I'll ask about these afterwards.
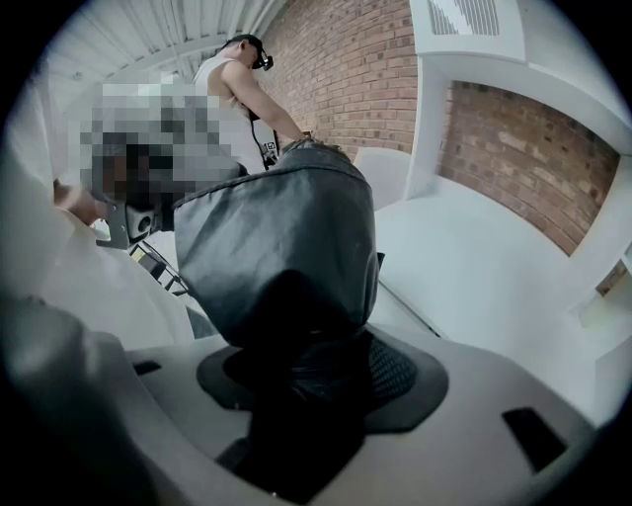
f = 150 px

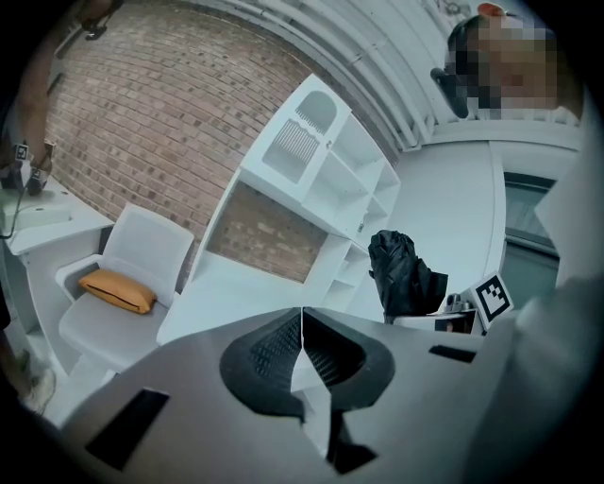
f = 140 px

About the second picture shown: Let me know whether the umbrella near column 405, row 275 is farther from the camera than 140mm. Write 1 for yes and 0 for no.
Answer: 1
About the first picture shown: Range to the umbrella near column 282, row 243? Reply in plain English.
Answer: Seen from the camera, the umbrella near column 282, row 243 lies at a depth of 63mm.
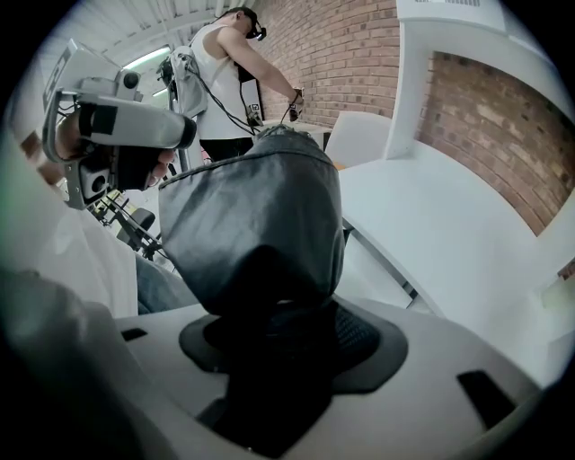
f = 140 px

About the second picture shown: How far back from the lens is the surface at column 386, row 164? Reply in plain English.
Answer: From the lens, the surface at column 386, row 164 is about 877mm away.
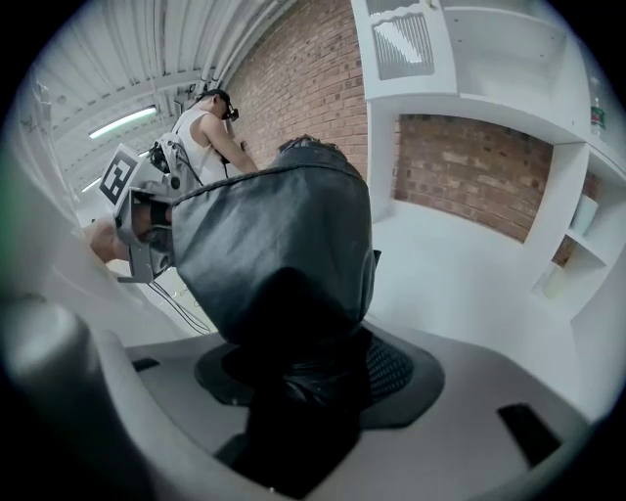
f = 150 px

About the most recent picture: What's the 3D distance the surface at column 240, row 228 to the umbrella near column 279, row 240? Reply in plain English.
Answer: Measured point to point, the surface at column 240, row 228 and the umbrella near column 279, row 240 are 20mm apart.
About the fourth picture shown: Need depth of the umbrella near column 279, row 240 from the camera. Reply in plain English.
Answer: The distance between the lens and the umbrella near column 279, row 240 is 66mm.
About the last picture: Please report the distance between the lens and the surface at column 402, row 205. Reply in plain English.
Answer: Seen from the camera, the surface at column 402, row 205 lies at a depth of 690mm.
